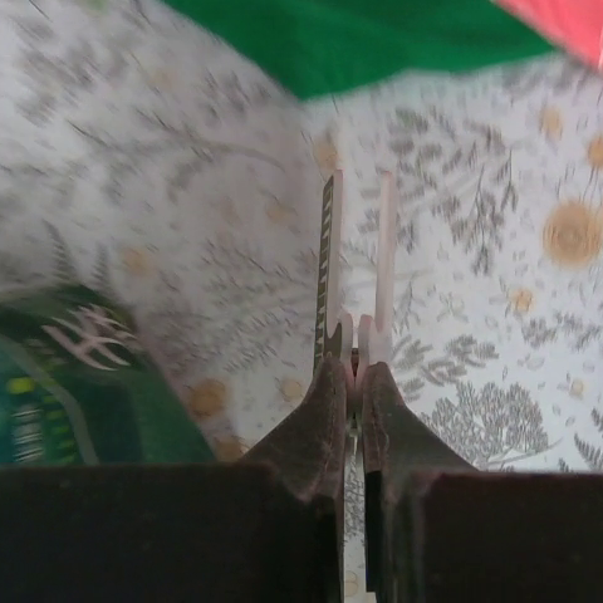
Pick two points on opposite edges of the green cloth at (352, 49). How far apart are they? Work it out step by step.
Real size ≈ 17.7 cm
Opposite edges: (236, 49), (552, 49)
Apparent size = 552 - 236 = 316 px
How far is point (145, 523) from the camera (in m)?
0.03
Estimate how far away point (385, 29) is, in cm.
27.2
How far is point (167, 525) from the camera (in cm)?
3.2
